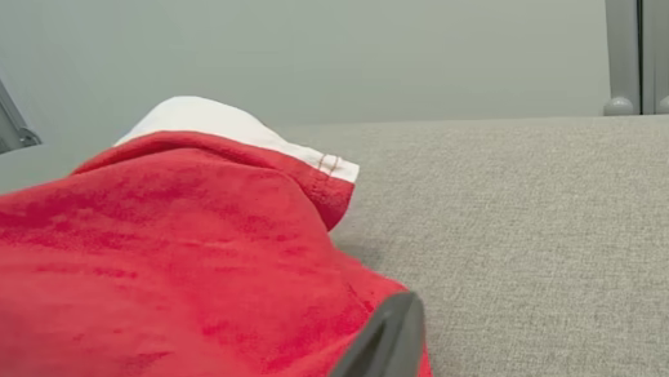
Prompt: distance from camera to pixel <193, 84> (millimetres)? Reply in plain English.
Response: In this image, the depth of pixel <193, 84> is roughly 1029 mm.

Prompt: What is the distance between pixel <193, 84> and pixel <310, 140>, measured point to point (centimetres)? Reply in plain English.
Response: Straight-line distance, pixel <193, 84> to pixel <310, 140>: 55.1 cm.

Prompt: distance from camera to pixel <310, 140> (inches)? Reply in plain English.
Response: Seen from the camera, pixel <310, 140> lies at a depth of 20.4 in.

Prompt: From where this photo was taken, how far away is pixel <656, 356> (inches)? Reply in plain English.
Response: Pixel <656, 356> is at a depth of 8.6 in.

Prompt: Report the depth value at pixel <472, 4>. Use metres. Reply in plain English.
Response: The z-distance from the camera to pixel <472, 4> is 0.791 m.

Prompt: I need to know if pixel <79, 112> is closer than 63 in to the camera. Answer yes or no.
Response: Yes.

